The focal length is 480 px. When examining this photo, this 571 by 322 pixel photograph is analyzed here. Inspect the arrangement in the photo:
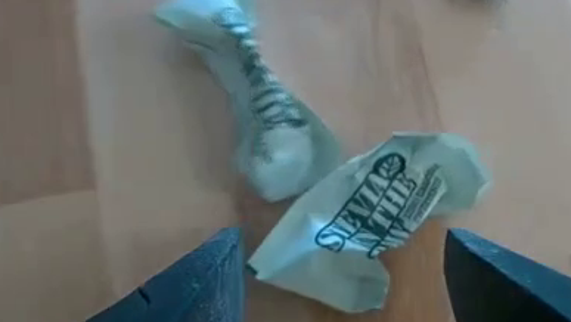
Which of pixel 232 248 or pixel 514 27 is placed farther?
pixel 514 27

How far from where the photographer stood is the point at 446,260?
0.10 metres

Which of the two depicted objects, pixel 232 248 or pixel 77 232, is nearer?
pixel 232 248

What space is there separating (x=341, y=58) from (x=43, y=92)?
76 mm

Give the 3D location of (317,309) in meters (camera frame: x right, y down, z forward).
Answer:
(0.008, 0.035, 0.113)

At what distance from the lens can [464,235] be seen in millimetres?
100

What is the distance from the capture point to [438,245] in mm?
117

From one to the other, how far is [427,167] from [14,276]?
0.332 feet

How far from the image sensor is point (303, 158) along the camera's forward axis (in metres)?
0.12

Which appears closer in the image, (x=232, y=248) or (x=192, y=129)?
(x=232, y=248)

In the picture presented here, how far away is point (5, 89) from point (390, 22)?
0.10 metres

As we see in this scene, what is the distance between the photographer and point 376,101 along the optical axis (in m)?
0.12

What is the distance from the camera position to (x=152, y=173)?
0.12m

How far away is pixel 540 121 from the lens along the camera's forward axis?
0.410 feet

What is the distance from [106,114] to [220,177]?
0.03 meters

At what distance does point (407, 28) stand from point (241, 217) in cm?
6.8

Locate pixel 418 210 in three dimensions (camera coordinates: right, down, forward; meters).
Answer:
(0.032, 0.012, 0.115)

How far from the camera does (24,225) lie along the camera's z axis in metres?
0.12

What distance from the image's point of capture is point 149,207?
0.12 meters

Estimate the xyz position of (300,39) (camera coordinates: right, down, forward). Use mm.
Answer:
(4, -32, 127)

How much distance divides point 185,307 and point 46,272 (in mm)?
60
